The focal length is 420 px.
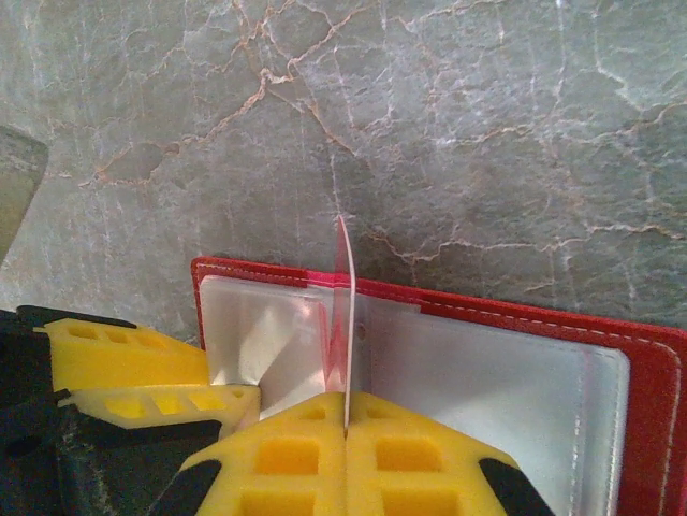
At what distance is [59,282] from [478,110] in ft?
0.908

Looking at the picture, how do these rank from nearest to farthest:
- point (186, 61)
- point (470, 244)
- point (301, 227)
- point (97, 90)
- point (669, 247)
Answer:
point (669, 247) < point (470, 244) < point (301, 227) < point (186, 61) < point (97, 90)

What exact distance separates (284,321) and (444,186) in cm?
6.7

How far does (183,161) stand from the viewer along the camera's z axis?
170 millimetres

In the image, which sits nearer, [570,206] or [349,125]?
[570,206]

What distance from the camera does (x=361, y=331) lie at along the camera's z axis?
0.397 feet

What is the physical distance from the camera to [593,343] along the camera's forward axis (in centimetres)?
9.0

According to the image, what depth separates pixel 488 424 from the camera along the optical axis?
0.103 m

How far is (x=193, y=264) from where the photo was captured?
0.176 m

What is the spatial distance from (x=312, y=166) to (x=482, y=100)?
0.054 m

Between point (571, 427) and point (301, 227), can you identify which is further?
point (301, 227)

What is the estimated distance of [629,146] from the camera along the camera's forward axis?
0.084m

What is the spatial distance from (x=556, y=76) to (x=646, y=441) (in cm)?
7.8

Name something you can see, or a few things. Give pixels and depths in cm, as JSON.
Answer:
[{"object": "credit cards", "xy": [341, 312], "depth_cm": 12.4}]

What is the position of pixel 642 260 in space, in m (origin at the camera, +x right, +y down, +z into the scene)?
(0.061, 0.001, 0.086)

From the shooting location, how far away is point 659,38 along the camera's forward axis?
79 millimetres

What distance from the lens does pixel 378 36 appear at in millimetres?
112

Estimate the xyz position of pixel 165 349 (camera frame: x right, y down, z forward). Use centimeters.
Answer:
(-6.7, 3.5, 15.4)
